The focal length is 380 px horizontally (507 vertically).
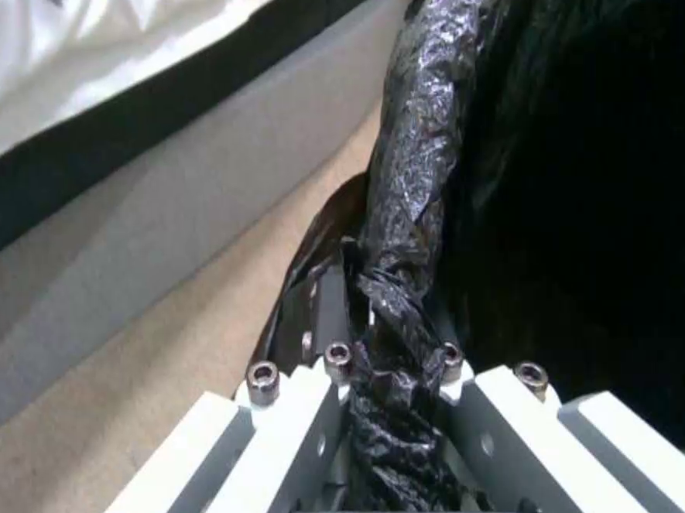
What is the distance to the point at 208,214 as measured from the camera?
1.869 feet

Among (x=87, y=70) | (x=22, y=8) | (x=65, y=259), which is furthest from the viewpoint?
(x=65, y=259)

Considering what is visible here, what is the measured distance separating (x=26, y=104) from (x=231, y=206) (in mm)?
315

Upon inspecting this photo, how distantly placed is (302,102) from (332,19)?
156 millimetres

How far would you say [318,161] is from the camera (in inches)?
30.21

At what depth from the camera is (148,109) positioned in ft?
1.394

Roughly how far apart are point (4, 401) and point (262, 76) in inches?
17.92

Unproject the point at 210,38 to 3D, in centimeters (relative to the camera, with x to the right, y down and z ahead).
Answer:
(-14.1, -17.5, 40.6)

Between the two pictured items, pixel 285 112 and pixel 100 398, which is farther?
pixel 285 112

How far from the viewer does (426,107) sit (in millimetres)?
128

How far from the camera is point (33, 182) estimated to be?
13.40 inches

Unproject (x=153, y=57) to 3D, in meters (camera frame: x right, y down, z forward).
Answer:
(-0.184, -0.145, 0.367)

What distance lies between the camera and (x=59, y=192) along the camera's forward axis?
367 millimetres

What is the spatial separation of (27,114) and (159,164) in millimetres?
174

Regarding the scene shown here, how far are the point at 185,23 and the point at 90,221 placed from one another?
0.205 m

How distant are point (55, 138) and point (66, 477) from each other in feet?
0.874

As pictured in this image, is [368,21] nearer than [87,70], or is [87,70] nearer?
[87,70]

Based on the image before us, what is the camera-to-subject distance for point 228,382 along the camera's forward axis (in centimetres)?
47.2

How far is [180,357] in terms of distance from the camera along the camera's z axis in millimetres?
495

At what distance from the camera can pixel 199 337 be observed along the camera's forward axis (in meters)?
0.515

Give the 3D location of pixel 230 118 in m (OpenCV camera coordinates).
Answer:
(-0.162, -0.150, 0.548)

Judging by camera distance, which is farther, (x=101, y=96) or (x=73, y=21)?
(x=101, y=96)

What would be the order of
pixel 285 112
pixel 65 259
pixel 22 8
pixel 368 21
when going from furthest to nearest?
pixel 368 21, pixel 285 112, pixel 65 259, pixel 22 8
